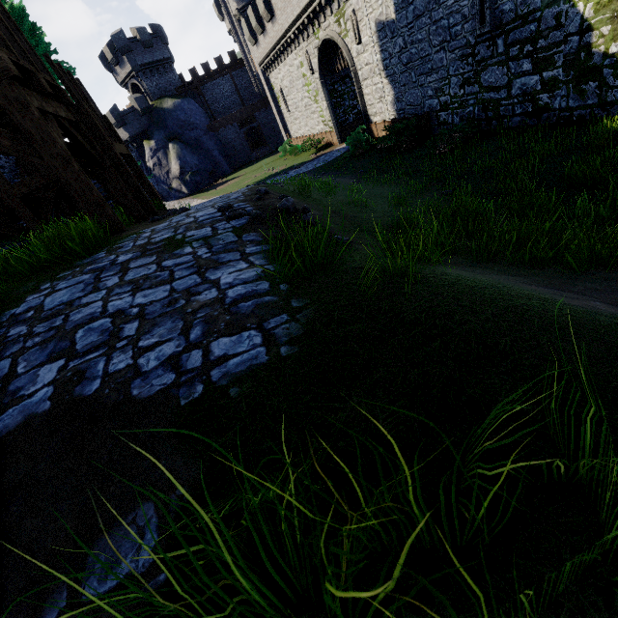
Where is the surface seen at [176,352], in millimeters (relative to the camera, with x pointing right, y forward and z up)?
(-905, 2105, -299)

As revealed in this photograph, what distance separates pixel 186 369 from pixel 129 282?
184 centimetres

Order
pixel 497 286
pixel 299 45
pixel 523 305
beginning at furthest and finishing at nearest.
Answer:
1. pixel 299 45
2. pixel 497 286
3. pixel 523 305

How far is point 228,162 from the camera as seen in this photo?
40.8m

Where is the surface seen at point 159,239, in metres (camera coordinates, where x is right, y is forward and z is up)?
(-2.07, 4.29, 0.96)

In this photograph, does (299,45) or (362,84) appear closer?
(362,84)

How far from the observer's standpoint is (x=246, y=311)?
2.33 m

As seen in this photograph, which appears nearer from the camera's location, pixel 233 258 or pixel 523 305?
pixel 523 305

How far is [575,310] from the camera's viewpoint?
2234 mm

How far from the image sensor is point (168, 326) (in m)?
2.38

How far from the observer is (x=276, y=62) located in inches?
1118

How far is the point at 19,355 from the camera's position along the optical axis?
259 centimetres

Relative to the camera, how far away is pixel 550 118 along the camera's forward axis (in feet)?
36.1

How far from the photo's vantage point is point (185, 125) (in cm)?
3816

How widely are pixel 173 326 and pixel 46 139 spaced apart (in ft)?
17.6

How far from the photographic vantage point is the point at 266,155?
3922cm

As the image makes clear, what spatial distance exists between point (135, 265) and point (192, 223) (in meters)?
1.33

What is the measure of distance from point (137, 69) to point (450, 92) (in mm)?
39663

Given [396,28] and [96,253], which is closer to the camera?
[96,253]

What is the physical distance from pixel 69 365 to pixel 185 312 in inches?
36.0

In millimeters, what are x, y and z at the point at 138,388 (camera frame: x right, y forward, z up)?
(-1067, 1935, -499)

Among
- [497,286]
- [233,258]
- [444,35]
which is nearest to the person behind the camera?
[497,286]

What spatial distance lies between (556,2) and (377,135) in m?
11.6
